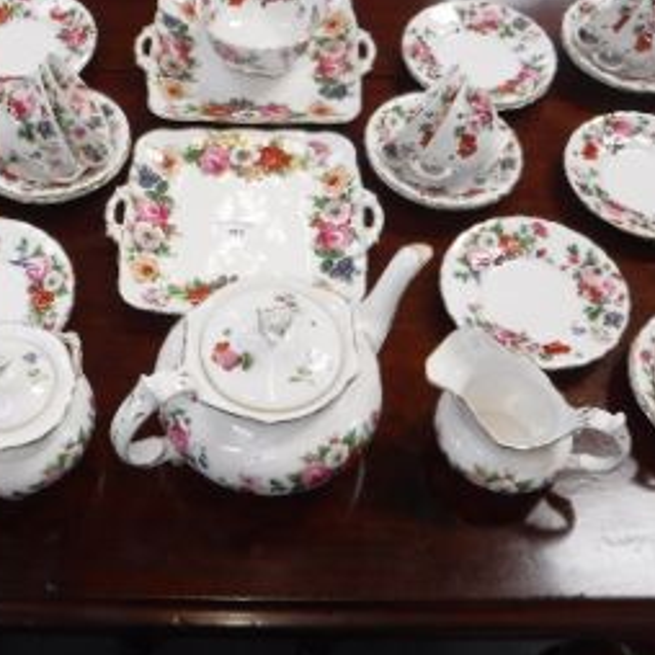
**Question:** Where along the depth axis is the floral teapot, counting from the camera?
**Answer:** 36 inches

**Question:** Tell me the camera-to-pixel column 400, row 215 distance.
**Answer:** 45 inches

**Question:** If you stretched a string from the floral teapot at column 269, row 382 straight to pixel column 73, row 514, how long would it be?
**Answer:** 7 inches

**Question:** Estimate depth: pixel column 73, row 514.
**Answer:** 38 inches

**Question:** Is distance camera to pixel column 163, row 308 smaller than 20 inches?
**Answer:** no

